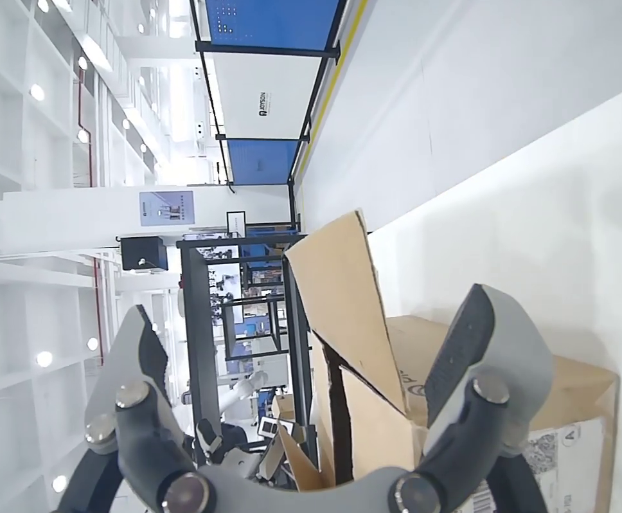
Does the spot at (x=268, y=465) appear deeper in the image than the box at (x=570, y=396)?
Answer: yep
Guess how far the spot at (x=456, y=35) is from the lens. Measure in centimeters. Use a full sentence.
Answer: In camera coordinates, the spot at (x=456, y=35) has a depth of 116.4 centimeters.
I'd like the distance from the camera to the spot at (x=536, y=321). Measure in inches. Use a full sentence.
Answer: The spot at (x=536, y=321) has a depth from the camera of 9.8 inches.
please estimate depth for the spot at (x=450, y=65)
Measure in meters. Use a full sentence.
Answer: From the lens, the spot at (x=450, y=65) is about 1.219 meters away.
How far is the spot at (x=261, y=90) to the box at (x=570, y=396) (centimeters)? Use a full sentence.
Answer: The distance of the spot at (x=261, y=90) from the box at (x=570, y=396) is about 317.5 centimeters.
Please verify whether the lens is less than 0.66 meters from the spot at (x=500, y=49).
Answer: nope
